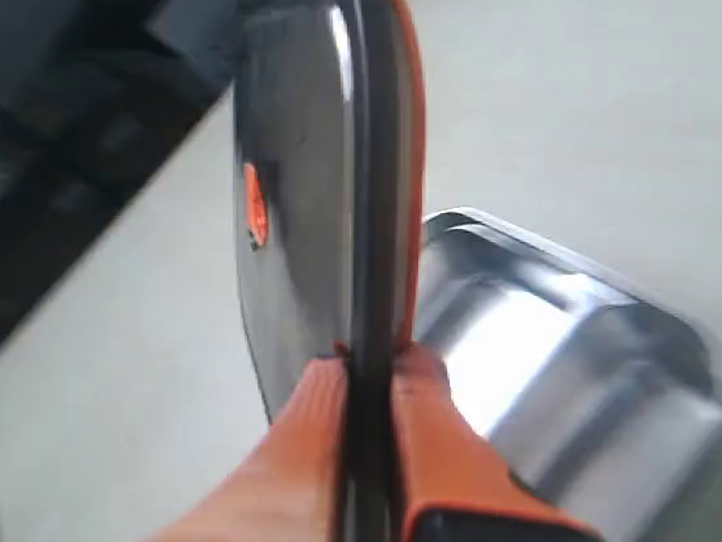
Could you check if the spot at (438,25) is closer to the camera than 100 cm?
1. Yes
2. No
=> 1
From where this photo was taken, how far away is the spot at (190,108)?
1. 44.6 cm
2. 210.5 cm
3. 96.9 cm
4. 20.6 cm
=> 2
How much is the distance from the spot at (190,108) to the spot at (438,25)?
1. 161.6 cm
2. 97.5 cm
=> 1
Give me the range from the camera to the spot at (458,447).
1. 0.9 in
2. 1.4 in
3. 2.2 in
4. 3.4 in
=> 4
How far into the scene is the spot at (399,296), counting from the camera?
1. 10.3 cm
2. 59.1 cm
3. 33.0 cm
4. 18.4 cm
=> 1
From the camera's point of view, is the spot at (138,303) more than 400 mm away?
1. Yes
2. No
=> 1
